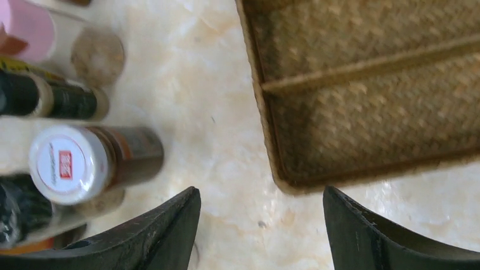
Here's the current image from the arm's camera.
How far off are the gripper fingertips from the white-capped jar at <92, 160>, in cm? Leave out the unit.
13.9
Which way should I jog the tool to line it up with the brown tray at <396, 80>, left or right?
right
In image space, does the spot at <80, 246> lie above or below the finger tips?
below
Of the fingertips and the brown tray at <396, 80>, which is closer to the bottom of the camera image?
the fingertips
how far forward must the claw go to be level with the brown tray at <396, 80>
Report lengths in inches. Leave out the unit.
5.1
